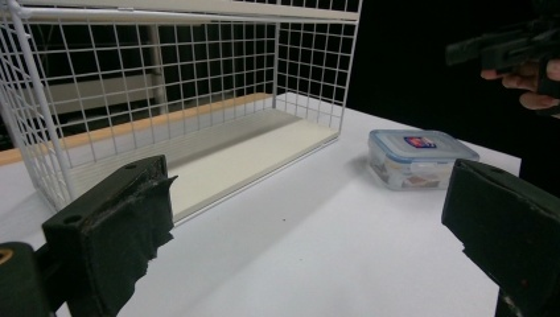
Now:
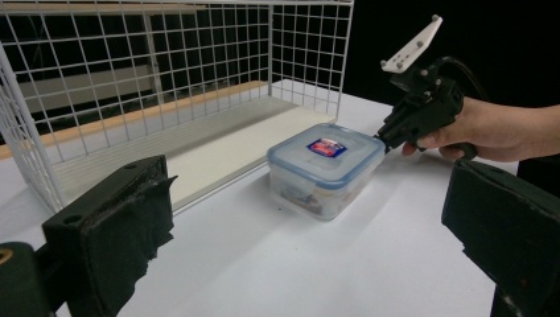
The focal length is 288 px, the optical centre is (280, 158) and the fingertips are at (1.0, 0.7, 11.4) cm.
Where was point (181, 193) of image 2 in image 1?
[187, 202]
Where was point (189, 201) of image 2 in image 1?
[195, 210]
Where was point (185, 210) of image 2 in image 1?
[191, 218]
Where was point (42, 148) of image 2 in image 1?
[61, 152]
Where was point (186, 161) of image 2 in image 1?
[193, 170]
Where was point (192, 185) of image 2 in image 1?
[198, 194]
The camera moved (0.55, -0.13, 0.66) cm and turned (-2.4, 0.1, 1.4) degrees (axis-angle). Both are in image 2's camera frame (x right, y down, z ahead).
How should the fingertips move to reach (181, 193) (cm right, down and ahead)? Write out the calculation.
In image 1: (187, 202)
Lens distortion: small
With the camera's turn undone = (187, 202) rotated by (2.4, -0.1, -1.4) degrees = (188, 192)
Disparity in x = 188 - 181 = 7 px, too small to triangulate
Depth: about 29.5 cm
Right of the camera = (x - centre x) * depth / focal length = (181 - 280) * 29.5 / 288 = -10.1 cm
Down from the camera = (y - centre y) * depth / focal length = (193 - 158) * 29.5 / 288 = 3.6 cm
From the fingertips = (right, down, depth) - fingertips = (-10.1, 3.6, 29.5) - (1.0, 0.7, 11.4) = (-11.1, 2.9, 18.1) cm
Between the fingers? no
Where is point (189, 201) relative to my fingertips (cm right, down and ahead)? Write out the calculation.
In image 1: (195, 210)
Lens distortion: small
With the camera's turn undone = (195, 210) rotated by (2.4, -0.1, -1.4) degrees = (196, 200)
Disparity in x = 196 - 189 = 7 px, too small to triangulate
Depth: about 29.6 cm
Right of the camera = (x - centre x) * depth / focal length = (189 - 280) * 29.6 / 288 = -9.4 cm
Down from the camera = (y - centre y) * depth / focal length = (201 - 158) * 29.6 / 288 = 4.4 cm
From the fingertips = (right, down, depth) - fingertips = (-9.4, 4.4, 29.6) - (1.0, 0.7, 11.4) = (-10.4, 3.7, 18.2) cm
Between the fingers? no
